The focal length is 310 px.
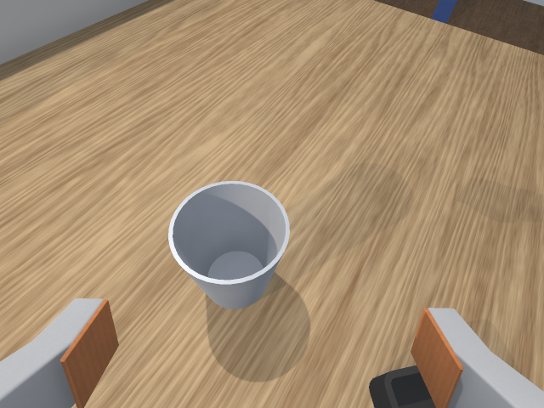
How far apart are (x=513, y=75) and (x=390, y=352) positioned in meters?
0.585

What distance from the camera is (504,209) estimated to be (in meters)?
0.378

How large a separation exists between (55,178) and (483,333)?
48.8cm

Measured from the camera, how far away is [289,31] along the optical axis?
61.3cm

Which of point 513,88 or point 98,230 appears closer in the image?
point 98,230

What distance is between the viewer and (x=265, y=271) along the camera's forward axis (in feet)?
0.698

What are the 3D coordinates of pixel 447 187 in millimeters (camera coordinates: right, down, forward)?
(230, -21, 395)

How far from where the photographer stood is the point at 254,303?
0.298 m

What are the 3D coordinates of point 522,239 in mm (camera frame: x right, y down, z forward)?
(295, 42, 354)

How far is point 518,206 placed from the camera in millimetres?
381

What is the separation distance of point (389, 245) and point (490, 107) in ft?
1.140

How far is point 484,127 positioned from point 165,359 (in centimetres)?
53.2

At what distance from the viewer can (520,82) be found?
551mm

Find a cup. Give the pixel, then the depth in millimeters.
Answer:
[229,240], 311 millimeters

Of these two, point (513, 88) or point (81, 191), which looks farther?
point (513, 88)

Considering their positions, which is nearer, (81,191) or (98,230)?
(98,230)

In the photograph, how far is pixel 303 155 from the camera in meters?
0.416

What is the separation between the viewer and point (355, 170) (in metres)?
0.405
